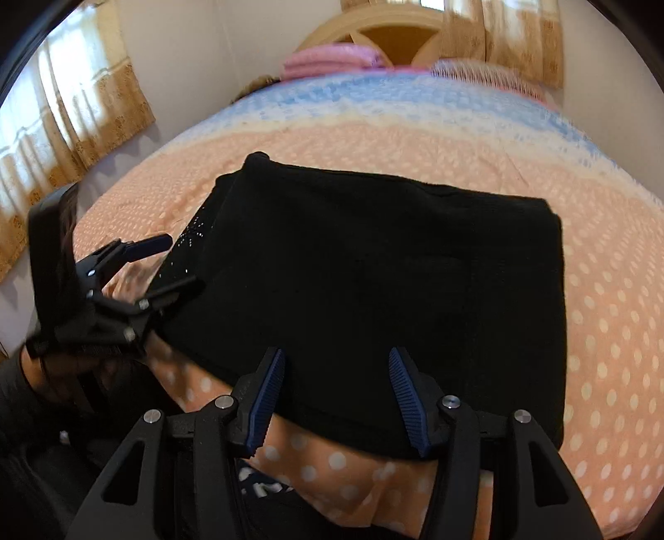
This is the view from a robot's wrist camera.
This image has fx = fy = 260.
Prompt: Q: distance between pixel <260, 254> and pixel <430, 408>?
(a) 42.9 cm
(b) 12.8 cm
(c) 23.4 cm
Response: b

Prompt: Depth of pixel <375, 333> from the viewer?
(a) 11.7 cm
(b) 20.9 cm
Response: a

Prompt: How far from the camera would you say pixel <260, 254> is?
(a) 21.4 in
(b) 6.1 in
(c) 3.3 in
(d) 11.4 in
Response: b

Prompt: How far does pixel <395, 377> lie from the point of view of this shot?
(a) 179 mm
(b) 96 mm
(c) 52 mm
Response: b

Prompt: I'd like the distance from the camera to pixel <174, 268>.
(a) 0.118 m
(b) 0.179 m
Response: b

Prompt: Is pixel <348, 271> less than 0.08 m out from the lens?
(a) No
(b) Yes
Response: a

